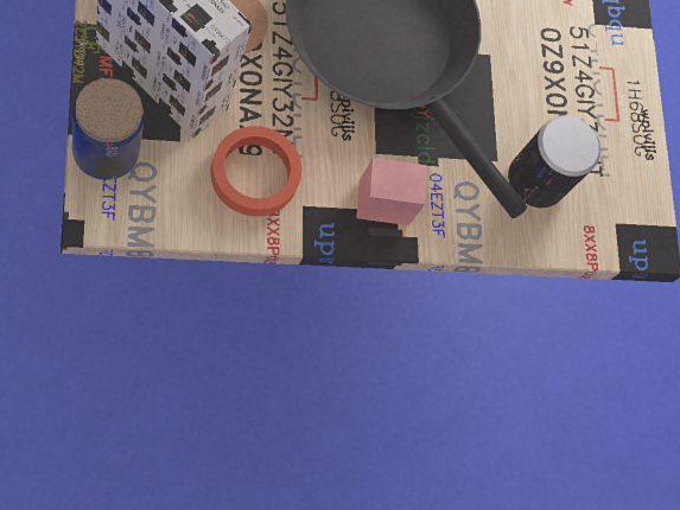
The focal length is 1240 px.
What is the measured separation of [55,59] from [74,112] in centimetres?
85.0

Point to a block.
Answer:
[392, 191]

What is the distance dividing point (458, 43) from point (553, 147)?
210mm

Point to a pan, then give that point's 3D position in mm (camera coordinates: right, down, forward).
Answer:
(392, 32), at (64, -272, 1520)

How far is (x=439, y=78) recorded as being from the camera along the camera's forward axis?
4.950 feet

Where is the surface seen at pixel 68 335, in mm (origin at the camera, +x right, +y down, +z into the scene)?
(-430, 127, 1960)

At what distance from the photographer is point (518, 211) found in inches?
55.27

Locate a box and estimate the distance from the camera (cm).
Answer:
[169, 26], 126.1 cm

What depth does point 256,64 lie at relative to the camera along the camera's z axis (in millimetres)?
1473

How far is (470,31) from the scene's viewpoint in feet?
4.950

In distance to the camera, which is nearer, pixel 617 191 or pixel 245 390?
pixel 617 191

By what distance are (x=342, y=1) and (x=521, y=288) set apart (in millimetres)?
791

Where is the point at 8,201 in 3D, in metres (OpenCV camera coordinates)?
(-0.539, -0.088, 2.009)

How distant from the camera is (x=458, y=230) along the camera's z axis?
1458mm

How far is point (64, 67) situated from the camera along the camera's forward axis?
82.80 inches

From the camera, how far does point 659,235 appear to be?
4.956 ft

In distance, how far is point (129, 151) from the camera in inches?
52.36

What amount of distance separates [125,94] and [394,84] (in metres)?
0.355

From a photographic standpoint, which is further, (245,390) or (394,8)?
(245,390)
